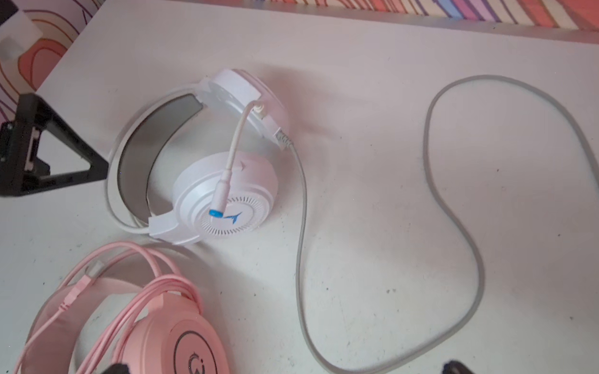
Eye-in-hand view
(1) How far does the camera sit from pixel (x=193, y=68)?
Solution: roughly 46.8 cm
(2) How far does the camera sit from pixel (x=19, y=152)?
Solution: roughly 21.1 cm
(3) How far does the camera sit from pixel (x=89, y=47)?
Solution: roughly 55.1 cm
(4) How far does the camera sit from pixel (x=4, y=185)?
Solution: roughly 20.4 cm
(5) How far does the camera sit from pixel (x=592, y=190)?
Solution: roughly 28.8 cm
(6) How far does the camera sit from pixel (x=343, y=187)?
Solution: roughly 33.8 cm
